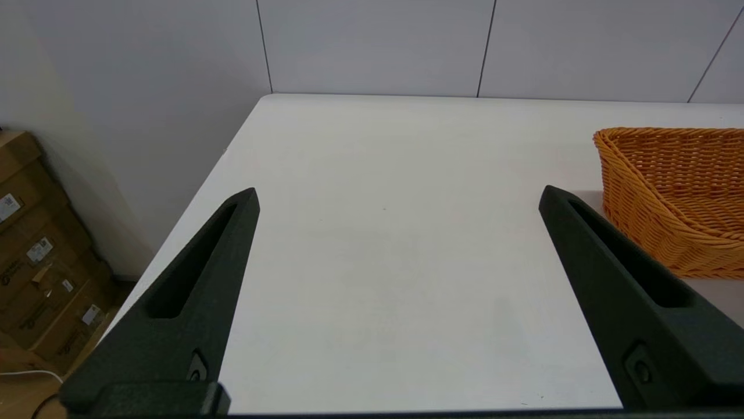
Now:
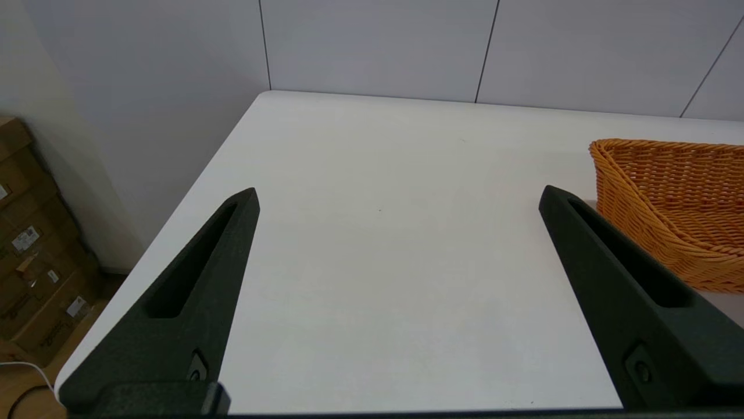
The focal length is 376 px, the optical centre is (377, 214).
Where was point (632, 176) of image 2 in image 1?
[638, 164]
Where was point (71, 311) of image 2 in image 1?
[86, 319]
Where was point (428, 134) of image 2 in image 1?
[431, 131]
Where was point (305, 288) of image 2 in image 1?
[312, 289]
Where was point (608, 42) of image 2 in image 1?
[610, 29]
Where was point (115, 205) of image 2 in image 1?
[125, 213]
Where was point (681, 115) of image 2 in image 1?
[688, 100]
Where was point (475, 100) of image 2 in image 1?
[477, 94]
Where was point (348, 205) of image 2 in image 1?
[352, 204]
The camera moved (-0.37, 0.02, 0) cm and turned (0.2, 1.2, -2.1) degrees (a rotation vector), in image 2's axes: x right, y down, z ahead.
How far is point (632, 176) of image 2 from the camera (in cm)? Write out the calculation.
Same point in image 1: (638, 164)
Lens distortion: small
With the camera's turn undone = (638, 164) rotated by (-0.2, -1.2, 2.1) degrees = (628, 175)
Parallax in x = 628 − 632 = -4 px, too small to triangulate
Depth ≈ 45.9 cm
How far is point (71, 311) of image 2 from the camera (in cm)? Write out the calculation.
Same point in image 1: (86, 319)
Lens distortion: small
With the camera's turn undone = (86, 319) rotated by (-0.2, -1.2, 2.1) degrees = (69, 311)
Parallax in x = 69 − 71 = -2 px, too small to triangulate
Depth ≈ 107.8 cm
